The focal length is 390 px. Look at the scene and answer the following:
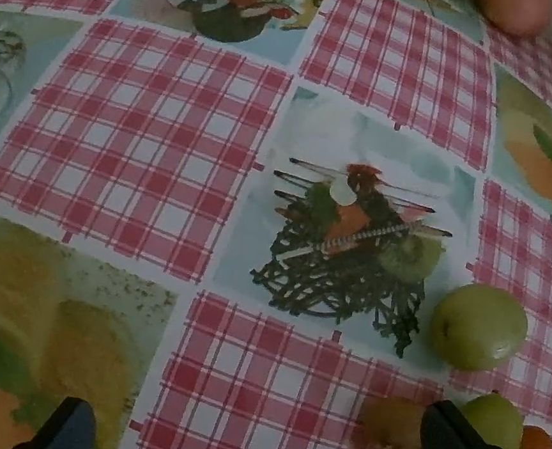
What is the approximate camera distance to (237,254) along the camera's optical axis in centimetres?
16.6

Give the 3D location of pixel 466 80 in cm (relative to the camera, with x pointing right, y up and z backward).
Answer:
(13.1, 10.4, -23.8)

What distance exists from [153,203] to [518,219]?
0.21 metres

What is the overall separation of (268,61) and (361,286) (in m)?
0.13

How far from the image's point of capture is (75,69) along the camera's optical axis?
0.604 ft

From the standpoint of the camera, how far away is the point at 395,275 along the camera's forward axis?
178 millimetres

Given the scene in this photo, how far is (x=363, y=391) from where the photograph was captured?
0.511ft

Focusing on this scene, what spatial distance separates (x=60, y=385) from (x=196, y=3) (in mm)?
223

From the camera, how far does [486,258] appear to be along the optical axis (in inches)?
7.59

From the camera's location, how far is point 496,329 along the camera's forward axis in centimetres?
14.3

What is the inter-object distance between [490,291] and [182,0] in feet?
0.77

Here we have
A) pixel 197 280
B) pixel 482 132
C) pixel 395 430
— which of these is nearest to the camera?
pixel 395 430

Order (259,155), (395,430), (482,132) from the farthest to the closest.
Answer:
(482,132) → (259,155) → (395,430)

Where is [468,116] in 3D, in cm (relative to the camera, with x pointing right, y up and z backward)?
(12.3, 7.3, -22.6)

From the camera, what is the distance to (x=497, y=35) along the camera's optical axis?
0.28 m

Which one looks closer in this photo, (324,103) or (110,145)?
(110,145)

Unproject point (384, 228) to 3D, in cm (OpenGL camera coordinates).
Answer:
(5.2, -0.1, -18.5)

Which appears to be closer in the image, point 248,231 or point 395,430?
point 395,430

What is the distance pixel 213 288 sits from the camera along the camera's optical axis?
15.9 cm

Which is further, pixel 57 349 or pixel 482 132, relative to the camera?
pixel 482 132

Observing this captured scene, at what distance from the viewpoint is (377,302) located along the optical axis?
0.17 metres

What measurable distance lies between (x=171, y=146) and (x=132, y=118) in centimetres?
2.7

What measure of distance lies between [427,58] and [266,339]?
0.21 meters
